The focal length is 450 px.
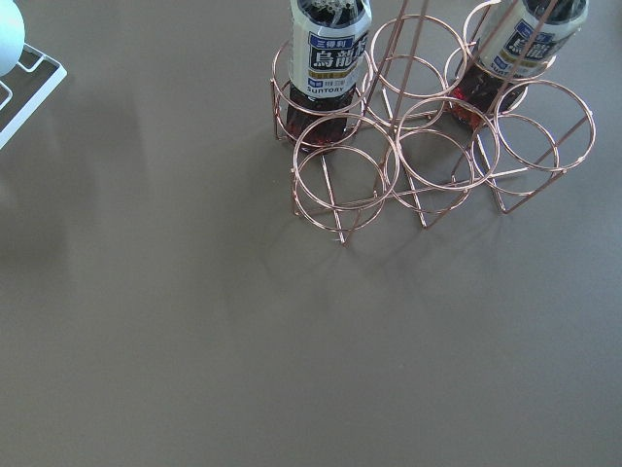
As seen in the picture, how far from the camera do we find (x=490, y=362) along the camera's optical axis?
0.44m

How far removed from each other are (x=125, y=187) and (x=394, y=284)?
0.976 ft

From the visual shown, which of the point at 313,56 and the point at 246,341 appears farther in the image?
the point at 246,341

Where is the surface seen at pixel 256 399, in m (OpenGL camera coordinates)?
(-0.052, -0.153, -0.423)

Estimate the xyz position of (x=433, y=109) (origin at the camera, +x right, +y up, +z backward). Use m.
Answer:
(0.140, 0.145, -0.517)

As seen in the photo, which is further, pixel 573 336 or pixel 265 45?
pixel 265 45

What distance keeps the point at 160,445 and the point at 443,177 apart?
387 millimetres

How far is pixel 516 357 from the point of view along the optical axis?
442 mm

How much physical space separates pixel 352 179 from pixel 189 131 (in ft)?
0.61

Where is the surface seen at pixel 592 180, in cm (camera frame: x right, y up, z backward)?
(31.1, 6.2, -49.9)

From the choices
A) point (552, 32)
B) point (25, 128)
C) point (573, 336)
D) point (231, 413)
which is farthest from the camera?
point (25, 128)

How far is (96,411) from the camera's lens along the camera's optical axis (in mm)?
415

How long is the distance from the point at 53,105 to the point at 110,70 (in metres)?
0.07

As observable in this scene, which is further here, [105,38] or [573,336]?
[105,38]

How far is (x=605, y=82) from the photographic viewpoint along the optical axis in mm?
536

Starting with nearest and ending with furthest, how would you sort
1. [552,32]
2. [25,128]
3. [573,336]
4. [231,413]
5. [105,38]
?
[552,32] → [231,413] → [573,336] → [25,128] → [105,38]

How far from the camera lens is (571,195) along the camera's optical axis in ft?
1.62

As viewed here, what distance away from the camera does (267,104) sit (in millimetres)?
511

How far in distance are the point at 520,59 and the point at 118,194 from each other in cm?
39.4

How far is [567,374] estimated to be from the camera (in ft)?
1.44

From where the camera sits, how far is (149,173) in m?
0.48

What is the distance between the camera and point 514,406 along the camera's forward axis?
42.9cm

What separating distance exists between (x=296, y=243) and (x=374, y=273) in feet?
0.28
